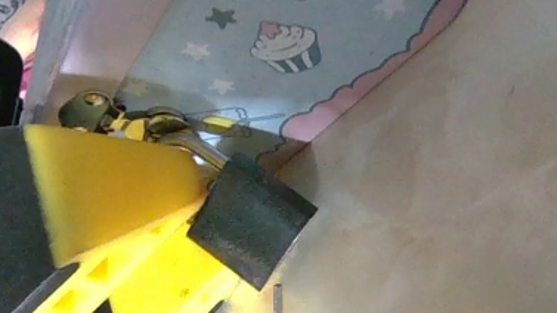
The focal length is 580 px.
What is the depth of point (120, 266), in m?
0.13
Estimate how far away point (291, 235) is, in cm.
14.4
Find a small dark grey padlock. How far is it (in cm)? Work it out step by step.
Position in the image: (253, 222)
Opposite edges: (219, 260), (277, 179)
Apparent size = √((277 - 219)² + (260 - 179)²) = 100 px
Actual size ≈ 2.6 cm
Depth = focal length × actual size / apparent size = 580 × 2.6 / 100 = 15.1 cm
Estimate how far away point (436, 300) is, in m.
0.12
